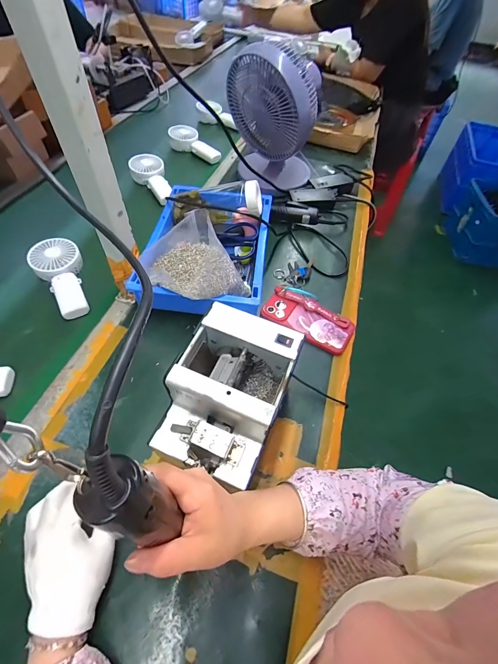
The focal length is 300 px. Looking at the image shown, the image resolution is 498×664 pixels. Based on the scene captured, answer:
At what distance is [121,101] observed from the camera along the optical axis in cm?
101.9

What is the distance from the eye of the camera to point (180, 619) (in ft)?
1.074

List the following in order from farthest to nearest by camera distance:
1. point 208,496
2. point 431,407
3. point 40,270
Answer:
point 431,407, point 40,270, point 208,496

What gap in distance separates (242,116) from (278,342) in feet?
2.011

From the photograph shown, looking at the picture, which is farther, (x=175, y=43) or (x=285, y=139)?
(x=175, y=43)

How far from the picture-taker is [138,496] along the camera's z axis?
0.584ft

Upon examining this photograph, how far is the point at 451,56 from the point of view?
149.3 centimetres

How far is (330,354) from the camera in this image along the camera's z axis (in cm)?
52.8

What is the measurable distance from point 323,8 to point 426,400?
6.330 feet

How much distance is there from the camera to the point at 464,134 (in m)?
1.779

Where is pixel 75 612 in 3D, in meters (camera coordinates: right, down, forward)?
(-0.166, 0.267, 0.287)

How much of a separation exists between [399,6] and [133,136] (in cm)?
105.8

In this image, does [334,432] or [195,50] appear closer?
[334,432]

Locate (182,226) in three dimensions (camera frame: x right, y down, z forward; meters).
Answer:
(-0.104, -0.166, 0.474)

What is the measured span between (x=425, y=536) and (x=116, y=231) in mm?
517

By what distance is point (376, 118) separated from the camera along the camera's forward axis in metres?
1.051

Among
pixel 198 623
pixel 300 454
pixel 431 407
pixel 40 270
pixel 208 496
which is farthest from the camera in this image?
pixel 431 407

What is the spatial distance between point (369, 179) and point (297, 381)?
2.211 feet

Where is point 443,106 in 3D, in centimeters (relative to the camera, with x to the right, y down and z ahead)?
(115.2, -133.2, 178.2)

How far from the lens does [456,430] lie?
157.5 cm

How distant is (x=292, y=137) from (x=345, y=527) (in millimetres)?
697

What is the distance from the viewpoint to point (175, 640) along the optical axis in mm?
317

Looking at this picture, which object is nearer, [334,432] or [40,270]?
[334,432]
